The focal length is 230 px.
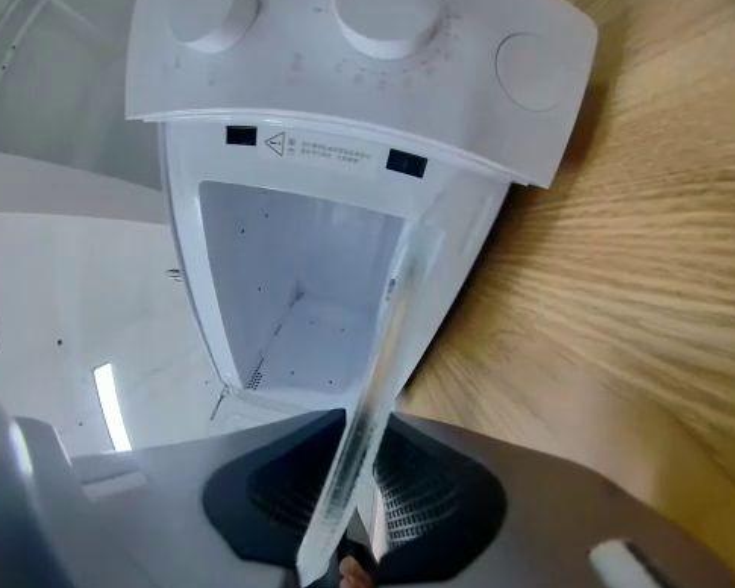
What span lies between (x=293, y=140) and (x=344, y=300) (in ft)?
1.284

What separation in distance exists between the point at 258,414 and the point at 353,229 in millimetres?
338

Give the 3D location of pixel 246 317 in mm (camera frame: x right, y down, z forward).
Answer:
(-153, 29, 269)

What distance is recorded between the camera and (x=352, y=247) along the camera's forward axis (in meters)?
0.431

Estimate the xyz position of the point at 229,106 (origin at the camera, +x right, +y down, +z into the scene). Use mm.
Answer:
(-63, -87, 79)

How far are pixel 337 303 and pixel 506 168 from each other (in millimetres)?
425

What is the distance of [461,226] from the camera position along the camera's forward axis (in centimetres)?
13.3

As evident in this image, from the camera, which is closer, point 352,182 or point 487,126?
point 487,126

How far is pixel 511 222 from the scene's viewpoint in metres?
0.134

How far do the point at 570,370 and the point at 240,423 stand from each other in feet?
1.131

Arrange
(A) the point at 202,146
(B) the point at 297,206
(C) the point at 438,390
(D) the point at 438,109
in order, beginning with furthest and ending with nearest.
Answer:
1. (B) the point at 297,206
2. (C) the point at 438,390
3. (A) the point at 202,146
4. (D) the point at 438,109

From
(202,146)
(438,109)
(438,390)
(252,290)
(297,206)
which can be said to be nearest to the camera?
(438,109)

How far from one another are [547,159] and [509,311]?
0.276 ft

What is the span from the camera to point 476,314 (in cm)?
16.1

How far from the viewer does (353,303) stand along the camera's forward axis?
492mm

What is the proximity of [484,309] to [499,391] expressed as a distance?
5.9 cm

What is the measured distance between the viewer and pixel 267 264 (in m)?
0.323

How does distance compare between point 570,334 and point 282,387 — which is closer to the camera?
point 570,334

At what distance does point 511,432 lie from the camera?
0.314 ft

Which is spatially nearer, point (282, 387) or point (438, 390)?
point (438, 390)

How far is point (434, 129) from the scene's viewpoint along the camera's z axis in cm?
8.3

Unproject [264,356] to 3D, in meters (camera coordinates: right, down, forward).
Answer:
(-0.165, 0.100, 0.339)

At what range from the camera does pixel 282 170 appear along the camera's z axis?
12.4cm
